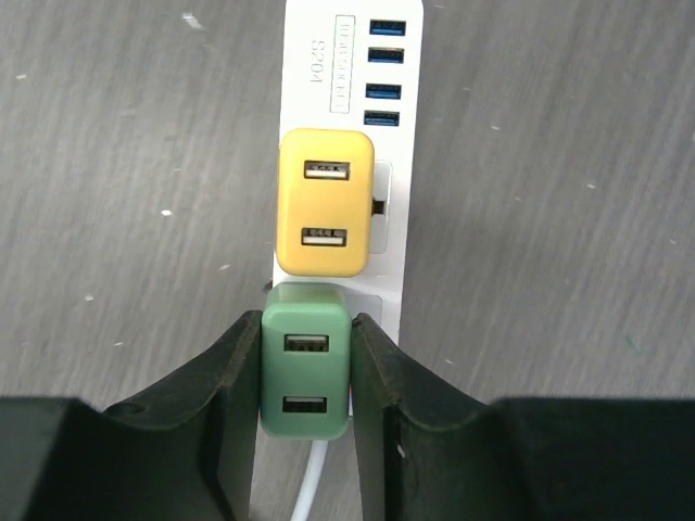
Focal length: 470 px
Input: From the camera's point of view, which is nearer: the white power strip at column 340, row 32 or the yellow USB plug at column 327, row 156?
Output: the yellow USB plug
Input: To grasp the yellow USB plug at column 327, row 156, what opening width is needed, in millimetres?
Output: 25 millimetres
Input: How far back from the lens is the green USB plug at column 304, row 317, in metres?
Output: 0.125 metres
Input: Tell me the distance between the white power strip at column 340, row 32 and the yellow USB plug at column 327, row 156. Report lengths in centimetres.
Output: 6.3 centimetres
